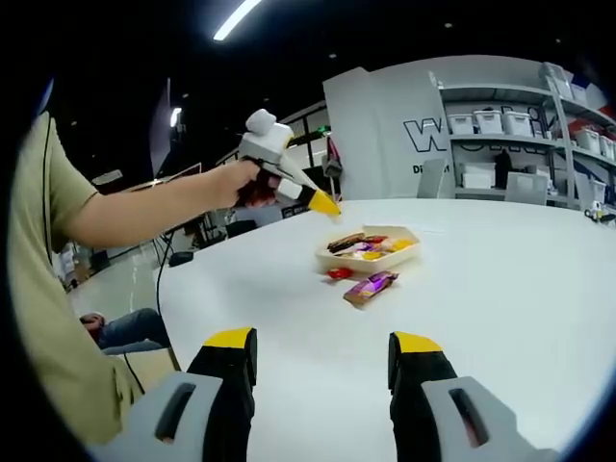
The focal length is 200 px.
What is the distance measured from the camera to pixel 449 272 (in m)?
0.277

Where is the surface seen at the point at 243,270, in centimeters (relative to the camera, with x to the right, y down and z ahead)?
(-17.5, 7.0, 43.4)

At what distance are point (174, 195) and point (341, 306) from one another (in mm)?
288

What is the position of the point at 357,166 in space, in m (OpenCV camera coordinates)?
(0.537, -1.052, 2.741)

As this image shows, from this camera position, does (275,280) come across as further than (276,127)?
Yes

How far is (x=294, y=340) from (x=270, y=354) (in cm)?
3.2

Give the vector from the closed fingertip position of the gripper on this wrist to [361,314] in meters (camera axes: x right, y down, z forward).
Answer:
(0.040, 0.036, 0.107)

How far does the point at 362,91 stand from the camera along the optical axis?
90.04 inches

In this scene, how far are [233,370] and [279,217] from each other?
242.0cm

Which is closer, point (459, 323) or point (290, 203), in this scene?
point (459, 323)

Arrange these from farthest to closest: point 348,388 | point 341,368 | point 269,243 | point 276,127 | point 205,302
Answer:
point 269,243, point 205,302, point 276,127, point 341,368, point 348,388

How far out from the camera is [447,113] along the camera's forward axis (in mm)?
1730

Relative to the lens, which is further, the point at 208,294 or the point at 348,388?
the point at 208,294

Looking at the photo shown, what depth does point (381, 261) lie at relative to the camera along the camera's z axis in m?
0.308

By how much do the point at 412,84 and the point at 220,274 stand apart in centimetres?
303.2

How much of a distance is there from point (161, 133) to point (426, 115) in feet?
9.157

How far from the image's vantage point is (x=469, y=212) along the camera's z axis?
606 mm

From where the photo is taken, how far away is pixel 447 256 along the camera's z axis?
0.333 meters

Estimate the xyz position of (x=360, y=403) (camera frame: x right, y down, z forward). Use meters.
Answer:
(0.032, 0.130, 0.119)

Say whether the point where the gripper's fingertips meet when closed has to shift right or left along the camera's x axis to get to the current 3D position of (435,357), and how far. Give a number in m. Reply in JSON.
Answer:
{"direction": "right", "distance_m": 0.042}

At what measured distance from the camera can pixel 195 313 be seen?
0.909ft

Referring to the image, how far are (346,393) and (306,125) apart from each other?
4.155 meters

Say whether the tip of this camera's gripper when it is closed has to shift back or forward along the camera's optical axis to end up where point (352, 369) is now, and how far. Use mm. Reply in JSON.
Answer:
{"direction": "forward", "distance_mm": 30}

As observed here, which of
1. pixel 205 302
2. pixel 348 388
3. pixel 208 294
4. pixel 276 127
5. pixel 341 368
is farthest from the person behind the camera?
pixel 208 294

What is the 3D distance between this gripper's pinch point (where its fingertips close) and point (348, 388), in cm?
7.2

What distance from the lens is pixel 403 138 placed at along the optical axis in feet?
7.539

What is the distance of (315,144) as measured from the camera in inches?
140.99
